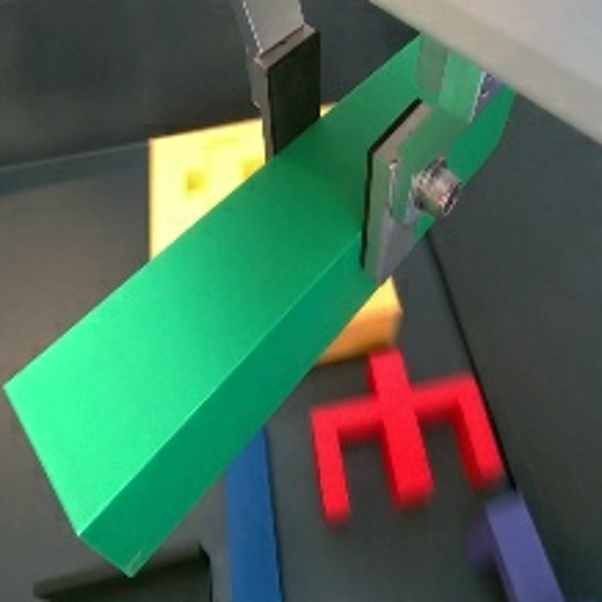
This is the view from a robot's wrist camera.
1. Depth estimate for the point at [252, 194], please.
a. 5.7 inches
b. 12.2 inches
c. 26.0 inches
a.
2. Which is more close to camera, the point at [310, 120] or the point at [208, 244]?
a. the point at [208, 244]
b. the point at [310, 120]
a.
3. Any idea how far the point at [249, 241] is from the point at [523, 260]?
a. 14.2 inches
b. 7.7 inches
a.
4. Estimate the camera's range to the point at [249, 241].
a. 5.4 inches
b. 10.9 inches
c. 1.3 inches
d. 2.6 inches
a.
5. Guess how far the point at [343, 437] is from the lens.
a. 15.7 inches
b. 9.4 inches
a.
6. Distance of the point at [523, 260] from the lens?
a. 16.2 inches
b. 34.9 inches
a.
